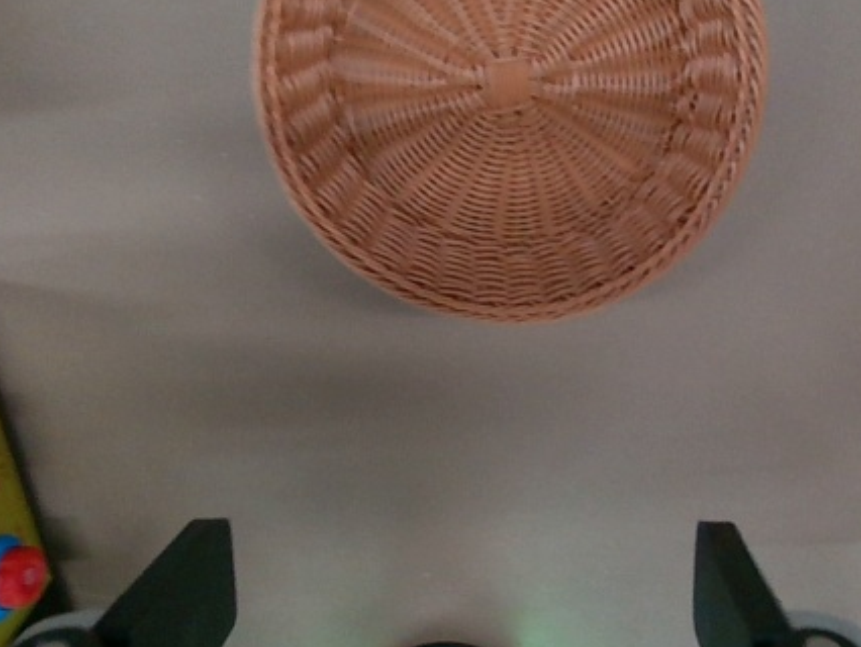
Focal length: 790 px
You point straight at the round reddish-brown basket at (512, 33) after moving 0.4 centimetres right and 14.9 centimetres up.
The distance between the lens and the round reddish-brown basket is 47.6 centimetres.
